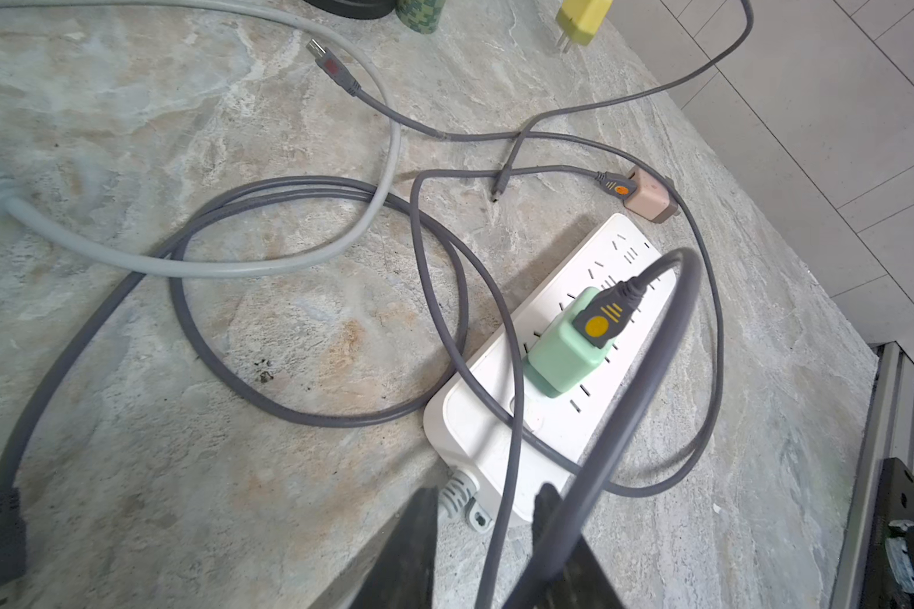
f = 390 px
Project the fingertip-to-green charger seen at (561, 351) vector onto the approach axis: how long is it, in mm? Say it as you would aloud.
eighty-five millimetres
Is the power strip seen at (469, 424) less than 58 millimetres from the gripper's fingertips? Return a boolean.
false
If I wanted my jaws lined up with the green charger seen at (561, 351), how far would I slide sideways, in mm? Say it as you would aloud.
right thirty-five millimetres
